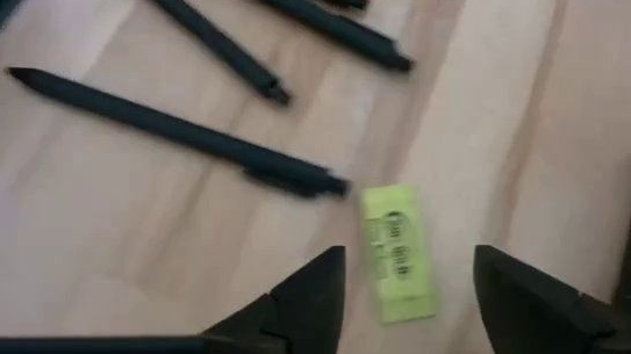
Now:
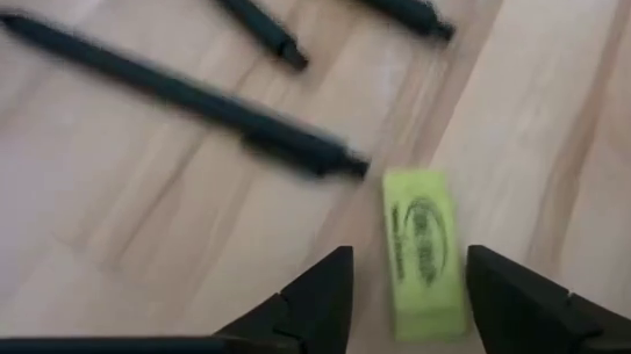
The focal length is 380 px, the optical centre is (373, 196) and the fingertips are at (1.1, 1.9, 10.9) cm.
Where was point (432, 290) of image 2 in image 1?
[407, 283]
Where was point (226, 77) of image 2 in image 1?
[222, 116]
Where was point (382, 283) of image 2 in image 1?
[366, 279]
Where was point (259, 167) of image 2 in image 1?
[259, 194]
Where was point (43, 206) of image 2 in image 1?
[78, 238]
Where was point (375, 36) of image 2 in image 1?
[348, 69]
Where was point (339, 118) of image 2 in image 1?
[322, 145]
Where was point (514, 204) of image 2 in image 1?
[469, 208]
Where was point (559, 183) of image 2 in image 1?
[504, 188]
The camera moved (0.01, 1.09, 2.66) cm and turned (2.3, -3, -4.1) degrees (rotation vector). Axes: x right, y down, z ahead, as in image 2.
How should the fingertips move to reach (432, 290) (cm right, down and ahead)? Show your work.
Same point in image 1: (407, 283)
Lens distortion: small, but the parallax is too slight for a reliable depth
Depth ≈ 10.8 cm
Right of the camera = (x - centre x) · depth / focal length = (432 - 373) · 10.8 / 380 = 1.7 cm
Down from the camera = (y - centre y) · depth / focal length = (290 - 196) · 10.8 / 380 = 2.7 cm
Offset = (right, down, depth) - fingertips = (1.7, 2.7, 10.8) - (1.1, 1.9, 10.9) = (0.6, 0.8, -0.1) cm
Between the fingers? yes
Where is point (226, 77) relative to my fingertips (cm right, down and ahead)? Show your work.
Same point in image 1: (222, 116)
Lens distortion: small
Without the rotation = (222, 116) rotated by (-2.3, 3, 4.1) degrees = (251, 124)
Shift in y = 124 - 77 = 47 px
Pixels from centre = 124 - 196 = -72 px
Depth = (focal length · move down - pixels from centre · move ahead) / shift = (380 · 1.09 - (-72) · 2.66) / 47 = (414.2 - (-191.52)) / 47 = 605.72 / 47 = 12.9 cm
Right of the camera = (x - centre x) · depth / focal length = (226 - 373) · 12.9 / 380 = -5.0 cm
Down from the camera = (y - centre y) · depth / focal length = (77 - 196) · 12.9 / 380 = -4.0 cm
Offset = (right, down, depth) - fingertips = (-5.0, -4.0, 12.9) - (1.1, 1.9, 10.9) = (-6.1, -5.9, 2.0) cm
Between the fingers? no
